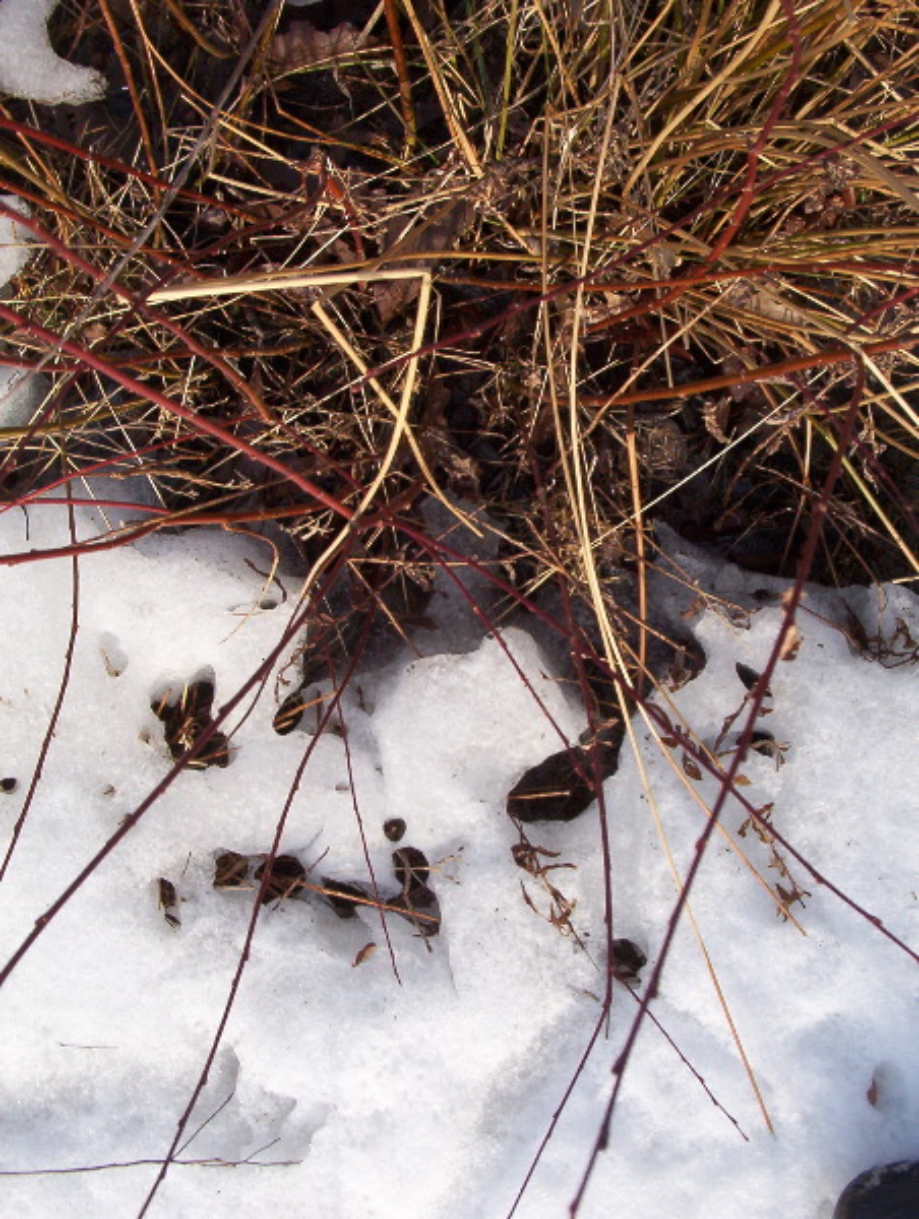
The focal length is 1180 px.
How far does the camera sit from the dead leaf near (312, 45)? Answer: ~0.473m
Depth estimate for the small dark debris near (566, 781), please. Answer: ~0.516m
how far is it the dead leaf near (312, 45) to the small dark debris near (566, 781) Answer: ~0.323m
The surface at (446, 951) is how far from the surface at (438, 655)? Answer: ~0.133m
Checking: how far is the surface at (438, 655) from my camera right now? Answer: ~0.512m
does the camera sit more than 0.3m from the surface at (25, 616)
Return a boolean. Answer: True
